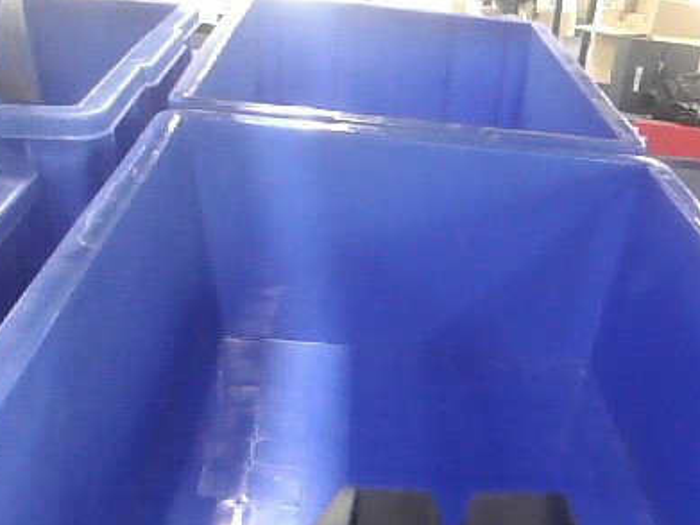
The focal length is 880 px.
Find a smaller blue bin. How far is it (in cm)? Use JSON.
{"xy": [367, 63], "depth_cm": 100.1}
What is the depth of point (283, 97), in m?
1.01
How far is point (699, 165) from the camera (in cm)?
110.8
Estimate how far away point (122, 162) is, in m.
0.53
